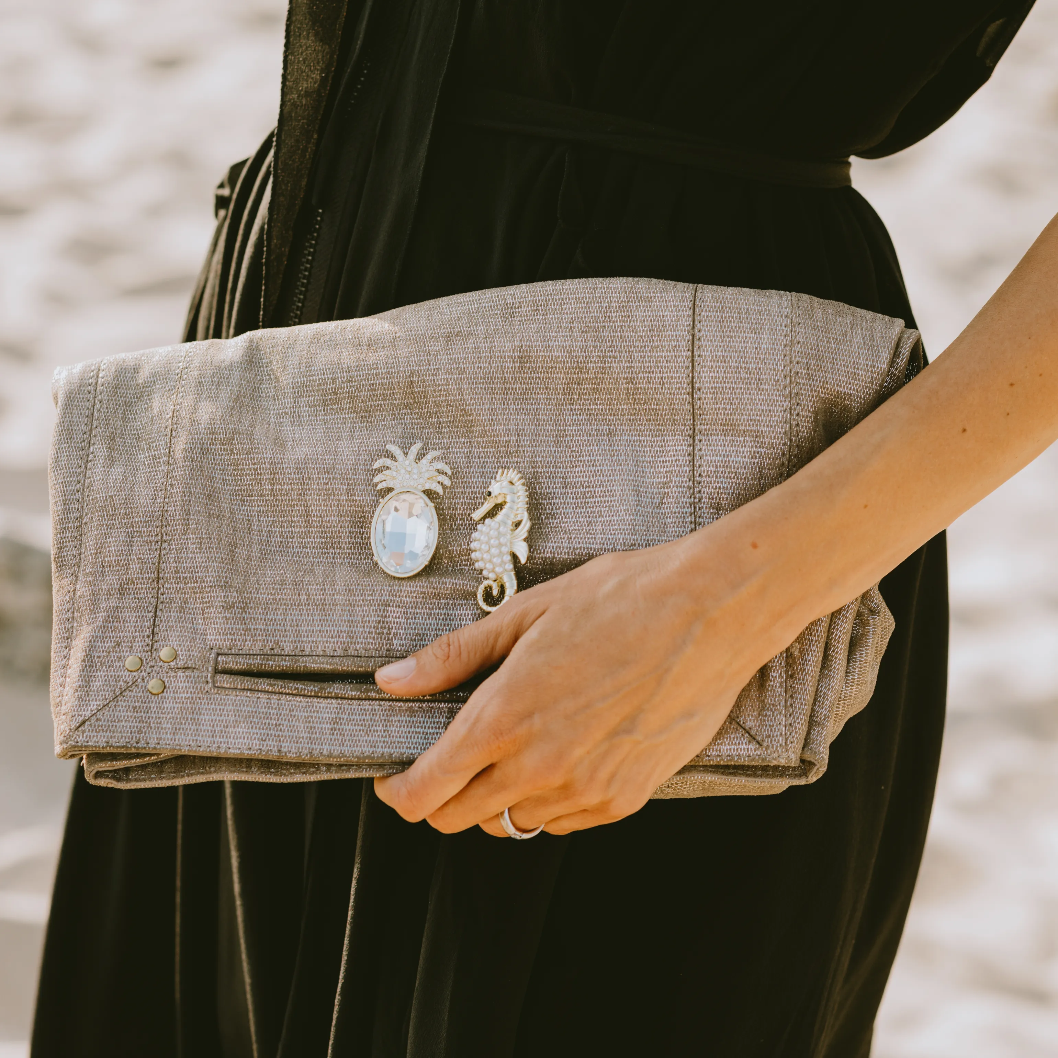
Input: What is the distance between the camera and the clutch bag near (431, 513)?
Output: 495 mm
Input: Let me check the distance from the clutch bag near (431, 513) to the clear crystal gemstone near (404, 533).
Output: 11 mm
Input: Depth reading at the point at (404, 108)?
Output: 552 mm
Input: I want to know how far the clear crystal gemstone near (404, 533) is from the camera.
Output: 496 mm
